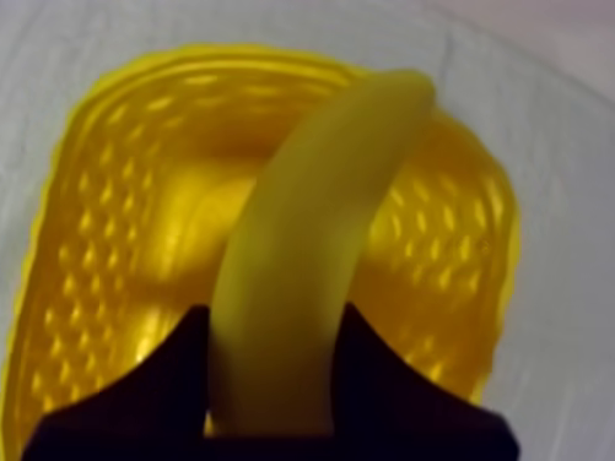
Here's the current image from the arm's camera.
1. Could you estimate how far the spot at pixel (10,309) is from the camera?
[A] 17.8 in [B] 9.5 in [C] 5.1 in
B
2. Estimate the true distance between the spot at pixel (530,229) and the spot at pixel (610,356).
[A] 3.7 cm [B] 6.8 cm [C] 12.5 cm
C
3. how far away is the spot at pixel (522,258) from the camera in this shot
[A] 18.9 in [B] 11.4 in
B
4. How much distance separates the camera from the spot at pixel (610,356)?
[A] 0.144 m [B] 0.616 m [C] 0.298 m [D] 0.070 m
C
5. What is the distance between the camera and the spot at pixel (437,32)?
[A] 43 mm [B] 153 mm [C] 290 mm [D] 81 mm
C
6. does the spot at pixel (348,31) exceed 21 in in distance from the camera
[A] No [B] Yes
A
